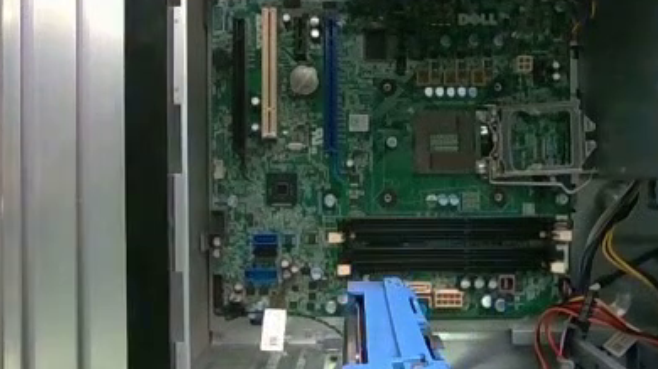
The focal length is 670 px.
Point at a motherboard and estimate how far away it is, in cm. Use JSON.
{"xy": [399, 128], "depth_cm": 45.4}
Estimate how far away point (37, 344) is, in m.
0.471
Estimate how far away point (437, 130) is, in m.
0.452
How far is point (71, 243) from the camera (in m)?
0.472
